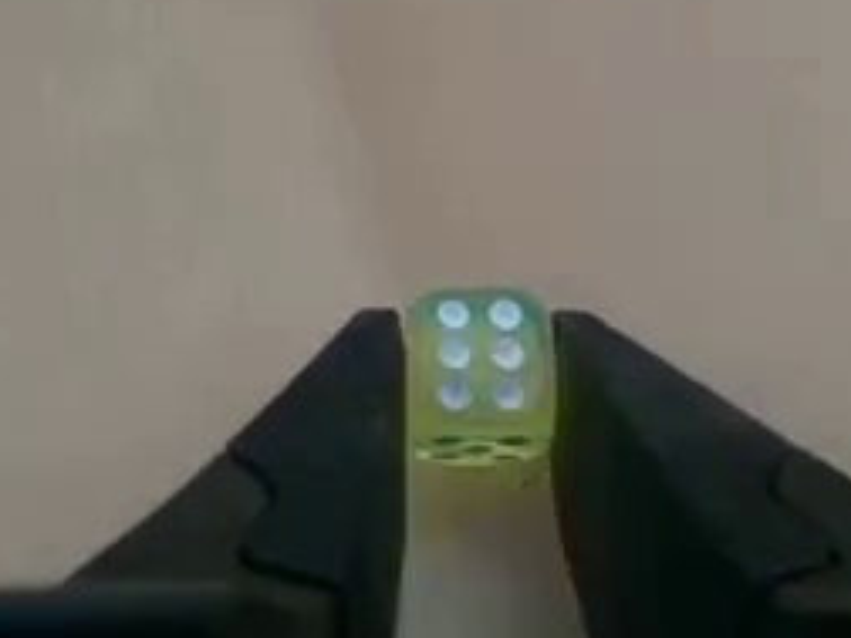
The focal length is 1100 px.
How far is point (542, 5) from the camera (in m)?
0.143
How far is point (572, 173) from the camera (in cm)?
12.9
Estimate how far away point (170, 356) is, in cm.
11.7
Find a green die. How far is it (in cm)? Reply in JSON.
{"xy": [474, 329], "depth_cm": 10.6}
